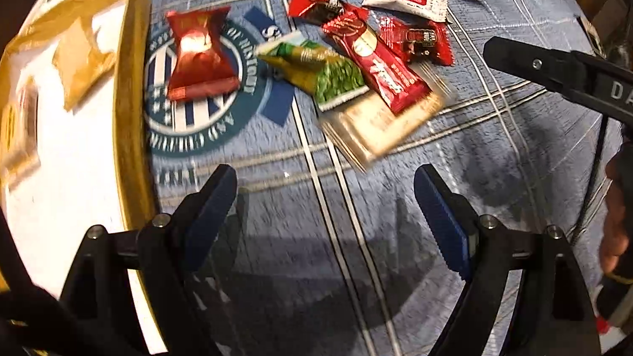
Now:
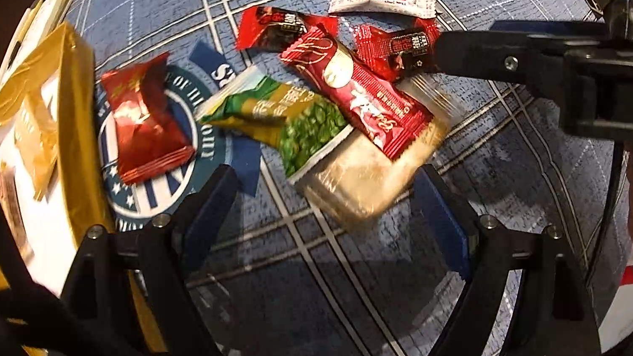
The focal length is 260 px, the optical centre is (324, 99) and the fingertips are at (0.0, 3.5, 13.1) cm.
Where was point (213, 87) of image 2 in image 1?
[262, 41]
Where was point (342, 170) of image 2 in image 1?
[357, 114]
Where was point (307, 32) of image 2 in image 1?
[345, 14]
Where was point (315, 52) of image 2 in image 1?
[349, 28]
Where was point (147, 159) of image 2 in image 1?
[198, 80]
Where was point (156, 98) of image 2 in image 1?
[216, 37]
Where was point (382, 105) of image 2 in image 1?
[394, 74]
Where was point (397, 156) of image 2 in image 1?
[400, 112]
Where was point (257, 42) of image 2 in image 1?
[304, 14]
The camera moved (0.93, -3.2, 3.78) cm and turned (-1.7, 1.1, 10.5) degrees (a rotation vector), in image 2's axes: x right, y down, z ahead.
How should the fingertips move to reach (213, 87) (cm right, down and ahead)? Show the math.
In image 1: (262, 41)
Lens distortion: small
Without the rotation = (262, 41) rotated by (1.7, -1.1, -10.5) degrees = (246, 45)
Parallax in y = 45 − 87 = -42 px
Pixels from centre = 45 − 99 = -54 px
Depth = (focal length × move down − pixels from centre × move ahead) / parallax = (260 × (-3.2) − (-54) × 3.78) / (-42) = (-832 − (-204.12)) / (-42) = -627.88 / (-42) = 14.9 cm
Right of the camera ≈ -6.9 cm
Down from the camera ≈ -0.7 cm
From the fingertips = (right, down, depth) − fingertips = (-6.9, -0.7, 14.9) − (0.0, 3.5, 13.1) = (-6.9, -4.2, 1.8) cm
Would closing now pinch that exact spot? no
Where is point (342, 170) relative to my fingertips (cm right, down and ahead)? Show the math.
In image 1: (357, 114)
Lens distortion: small
Without the rotation = (357, 114) rotated by (1.7, -1.1, -10.5) degrees = (353, 101)
Parallax in y = 101 − 170 = -69 px
Pixels from centre = 101 − 99 = 2 px
Depth = (focal length × move down − pixels from centre × move ahead) / parallax = (260 × (-3.2) − 2 × 3.78) / (-69) = (-832 − 7.56) / (-69) = -839.56 / (-69) = 12.2 cm
Right of the camera = (x − centre x) × depth / focal length = (342 − 324) × 12.2 / 260 = 0.8 cm
Down from the camera = (y − centre y) × depth / focal length = (170 − 99) × 12.2 / 260 = 3.3 cm
From the fingertips = (right, down, depth) − fingertips = (0.8, 3.3, 12.2) − (0.0, 3.5, 13.1) = (0.8, -0.2, -0.9) cm
Would closing now pinch that exact spot? yes
